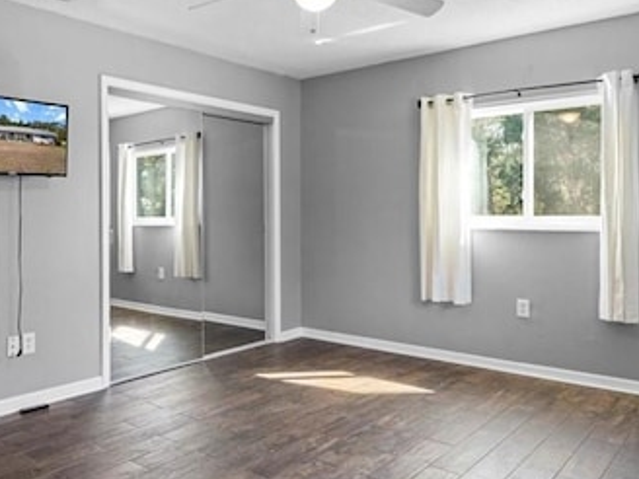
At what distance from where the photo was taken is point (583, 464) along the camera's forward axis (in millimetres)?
3247

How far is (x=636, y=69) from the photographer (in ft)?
14.6

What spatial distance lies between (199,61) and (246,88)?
2.00ft

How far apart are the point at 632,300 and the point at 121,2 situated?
3.83m

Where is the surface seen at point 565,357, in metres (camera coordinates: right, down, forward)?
(1.71, 0.83, 4.77)

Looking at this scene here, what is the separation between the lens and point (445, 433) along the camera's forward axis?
11.7ft

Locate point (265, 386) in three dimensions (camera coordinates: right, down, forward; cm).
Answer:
(-40, 104, 430)

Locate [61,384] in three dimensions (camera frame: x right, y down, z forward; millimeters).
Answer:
(-1694, 956, 3743)

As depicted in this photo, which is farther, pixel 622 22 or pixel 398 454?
pixel 622 22

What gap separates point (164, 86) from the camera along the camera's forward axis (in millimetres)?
4441

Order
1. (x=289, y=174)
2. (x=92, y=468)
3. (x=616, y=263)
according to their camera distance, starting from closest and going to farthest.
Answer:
(x=92, y=468) < (x=616, y=263) < (x=289, y=174)

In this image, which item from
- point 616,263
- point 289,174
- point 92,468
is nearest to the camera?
point 92,468

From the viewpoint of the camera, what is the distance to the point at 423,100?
516cm

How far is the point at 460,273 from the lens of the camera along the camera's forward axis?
199 inches

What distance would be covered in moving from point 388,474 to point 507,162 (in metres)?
2.87

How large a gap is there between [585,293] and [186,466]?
3.14 m

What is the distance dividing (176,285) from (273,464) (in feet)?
9.43

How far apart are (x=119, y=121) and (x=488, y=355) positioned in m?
3.86

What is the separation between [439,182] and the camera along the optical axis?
5.08 m

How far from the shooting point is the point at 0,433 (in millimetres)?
3108

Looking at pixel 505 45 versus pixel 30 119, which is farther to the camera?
pixel 505 45

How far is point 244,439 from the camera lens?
3280mm

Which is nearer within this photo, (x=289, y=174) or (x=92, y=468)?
(x=92, y=468)
